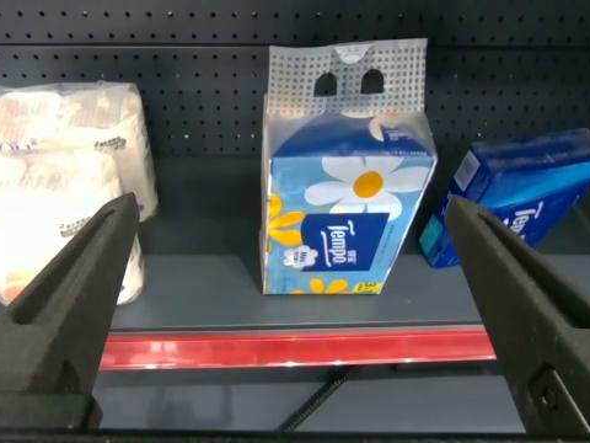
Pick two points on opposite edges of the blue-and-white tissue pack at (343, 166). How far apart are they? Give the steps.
Actual size ≈ 13.7 cm
Endpoints: (263, 166), (434, 166)
Apparent size = 434 - 263 = 171 px
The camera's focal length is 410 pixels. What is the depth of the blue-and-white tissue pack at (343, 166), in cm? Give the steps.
Depth = focal length × actual size / apparent size = 410 × 13.7 / 171 = 32.8 cm
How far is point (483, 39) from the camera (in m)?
0.51
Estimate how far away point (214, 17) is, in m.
0.48
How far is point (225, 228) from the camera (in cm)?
52.8
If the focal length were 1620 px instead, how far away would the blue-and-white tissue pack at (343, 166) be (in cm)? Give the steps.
Depth = focal length × actual size / apparent size = 1620 × 13.7 / 171 = 129.8 cm
